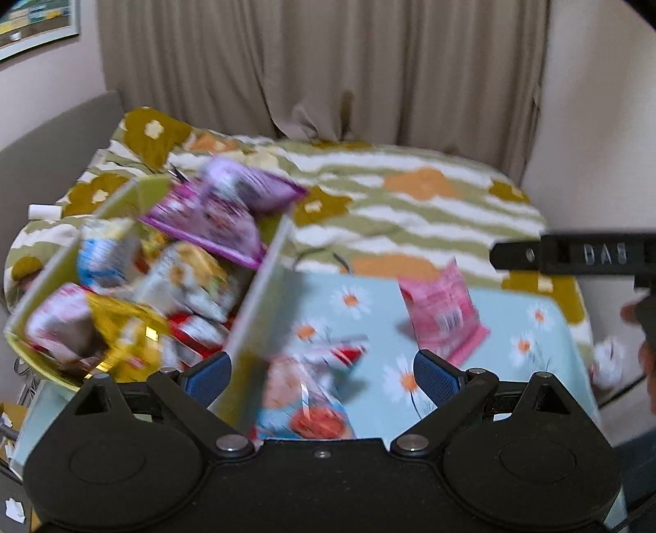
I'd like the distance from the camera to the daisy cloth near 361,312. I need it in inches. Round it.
~14 in.
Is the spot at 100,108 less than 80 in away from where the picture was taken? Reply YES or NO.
YES.
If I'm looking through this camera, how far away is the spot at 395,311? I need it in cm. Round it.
~36 cm.
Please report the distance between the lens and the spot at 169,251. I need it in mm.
~257 mm.
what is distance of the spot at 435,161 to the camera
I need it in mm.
~1045 mm.
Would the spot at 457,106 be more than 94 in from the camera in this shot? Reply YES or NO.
NO.
